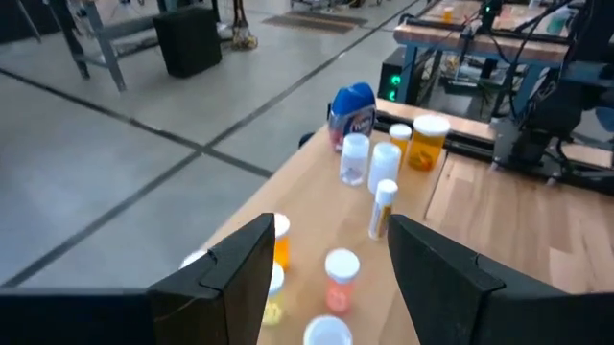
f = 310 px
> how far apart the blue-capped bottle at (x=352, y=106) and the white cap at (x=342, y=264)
About 0.246 meters apart.
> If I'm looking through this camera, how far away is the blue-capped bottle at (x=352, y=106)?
Somewhere near 0.420 meters.
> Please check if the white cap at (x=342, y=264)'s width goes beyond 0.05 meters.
No.
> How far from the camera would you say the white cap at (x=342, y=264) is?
About 0.238 meters from the camera.
